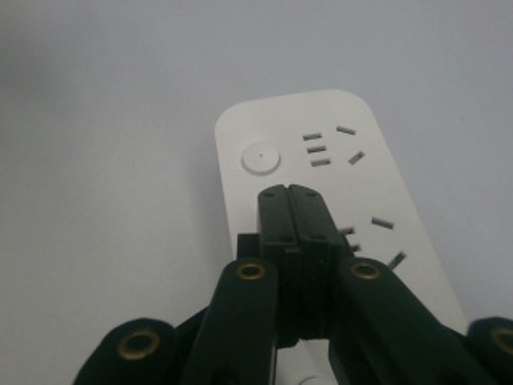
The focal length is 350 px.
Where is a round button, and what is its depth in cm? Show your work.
Pixel: (260, 154)
Edges: (242, 158), (279, 158)
Span in pixels = 279 - 242 = 37 px
Real span ≈ 1.4 cm
Distance from the camera = focal length · real span / span in pixels = 350 · 1.4 / 37 = 13.2 cm
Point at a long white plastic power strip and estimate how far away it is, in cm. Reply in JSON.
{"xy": [303, 140], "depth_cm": 14.3}
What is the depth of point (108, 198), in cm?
16.8
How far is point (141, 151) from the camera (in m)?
0.182
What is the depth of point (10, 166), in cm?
17.8
